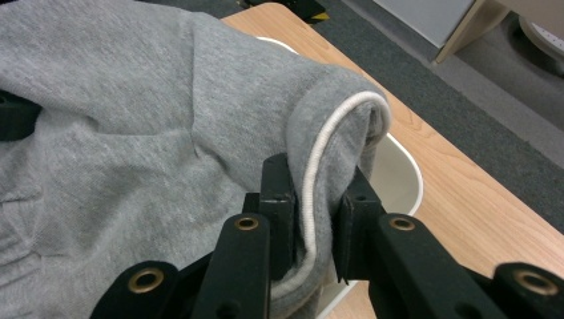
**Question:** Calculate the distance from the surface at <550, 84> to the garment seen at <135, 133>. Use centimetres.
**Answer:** 186.2 cm

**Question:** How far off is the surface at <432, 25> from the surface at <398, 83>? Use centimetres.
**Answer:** 31.2 cm

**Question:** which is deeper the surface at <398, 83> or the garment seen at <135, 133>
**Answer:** the surface at <398, 83>

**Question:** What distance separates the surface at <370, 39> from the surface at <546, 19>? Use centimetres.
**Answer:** 63.5 cm

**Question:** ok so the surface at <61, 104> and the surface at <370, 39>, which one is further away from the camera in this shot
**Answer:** the surface at <370, 39>

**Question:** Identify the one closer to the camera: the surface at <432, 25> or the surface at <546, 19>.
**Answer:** the surface at <546, 19>

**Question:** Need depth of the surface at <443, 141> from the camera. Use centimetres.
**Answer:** 34.3 cm

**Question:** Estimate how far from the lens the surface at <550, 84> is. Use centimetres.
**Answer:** 136.1 cm

